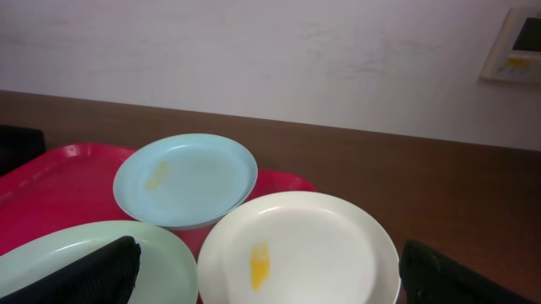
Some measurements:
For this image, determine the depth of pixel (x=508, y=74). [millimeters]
525 millimeters.
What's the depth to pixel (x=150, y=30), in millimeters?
I'd say 568 millimeters.
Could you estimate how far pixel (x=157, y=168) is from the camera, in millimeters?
About 398 millimeters.
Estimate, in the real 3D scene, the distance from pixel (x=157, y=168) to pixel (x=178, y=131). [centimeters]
~16.4 centimeters
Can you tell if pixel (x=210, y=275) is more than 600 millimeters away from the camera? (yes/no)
No
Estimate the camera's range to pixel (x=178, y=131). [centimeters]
54.8 centimeters from the camera.
